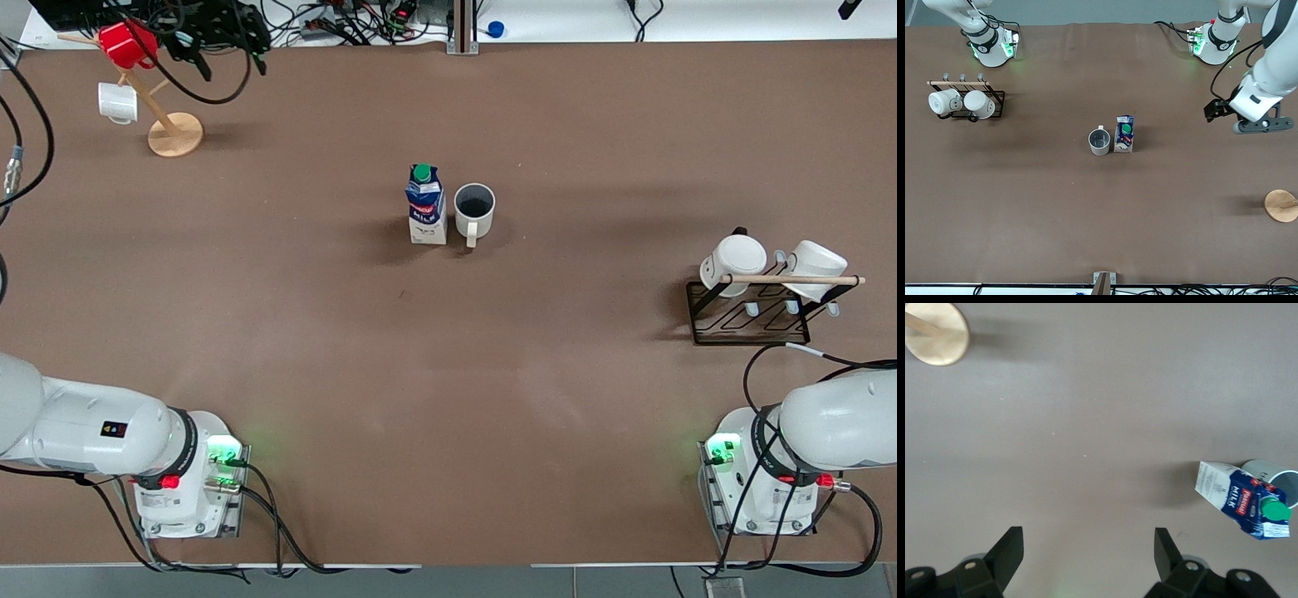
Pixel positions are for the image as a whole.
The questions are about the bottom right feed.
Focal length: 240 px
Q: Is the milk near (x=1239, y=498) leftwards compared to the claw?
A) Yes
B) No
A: B) No
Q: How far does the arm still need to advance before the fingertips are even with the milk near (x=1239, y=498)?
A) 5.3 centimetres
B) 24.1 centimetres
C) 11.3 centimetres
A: B) 24.1 centimetres
